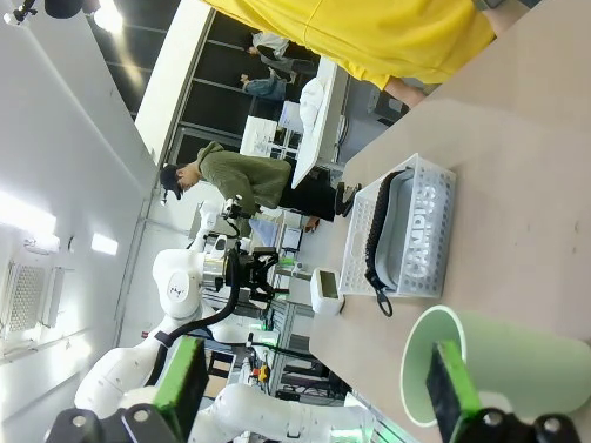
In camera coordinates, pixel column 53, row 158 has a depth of 2.79 metres.
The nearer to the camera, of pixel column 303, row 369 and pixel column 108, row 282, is pixel column 303, row 369.
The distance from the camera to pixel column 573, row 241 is 0.35 metres.
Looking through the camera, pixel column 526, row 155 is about 0.45 metres away.
